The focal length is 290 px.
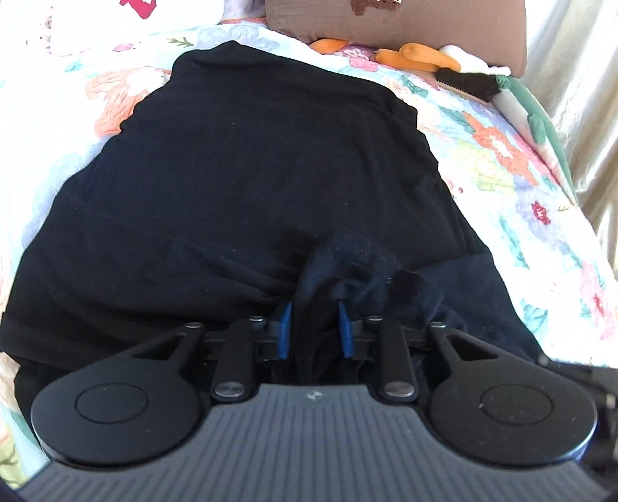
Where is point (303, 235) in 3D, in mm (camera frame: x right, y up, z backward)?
(-6, 2, -192)

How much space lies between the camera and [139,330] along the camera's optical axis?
0.411 ft

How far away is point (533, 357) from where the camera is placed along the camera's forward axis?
0.536ft

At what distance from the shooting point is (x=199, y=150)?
0.21m

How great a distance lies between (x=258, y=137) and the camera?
23.4cm

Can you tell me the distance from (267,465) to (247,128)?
0.801ft

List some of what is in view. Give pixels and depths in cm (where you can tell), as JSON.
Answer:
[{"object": "pale curtain", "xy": [579, 77]}, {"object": "black garment", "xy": [250, 174], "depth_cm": 21.0}, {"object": "brown pillow", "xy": [425, 23], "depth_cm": 40.6}, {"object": "floral quilt", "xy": [502, 162], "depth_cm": 39.7}]

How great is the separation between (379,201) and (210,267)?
0.15 metres

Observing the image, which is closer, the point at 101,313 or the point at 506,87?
the point at 101,313

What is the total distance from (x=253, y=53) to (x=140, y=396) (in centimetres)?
36.5

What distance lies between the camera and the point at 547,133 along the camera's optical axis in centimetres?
44.5

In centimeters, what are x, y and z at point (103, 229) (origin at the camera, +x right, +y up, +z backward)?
(-13.5, 0.5, -15.0)

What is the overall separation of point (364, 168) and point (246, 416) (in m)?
0.23

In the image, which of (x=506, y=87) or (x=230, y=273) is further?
(x=506, y=87)

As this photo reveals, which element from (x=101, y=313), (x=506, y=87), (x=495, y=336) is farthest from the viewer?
(x=506, y=87)

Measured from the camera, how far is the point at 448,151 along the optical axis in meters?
0.35

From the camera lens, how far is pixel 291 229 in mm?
192

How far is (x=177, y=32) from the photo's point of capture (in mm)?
343
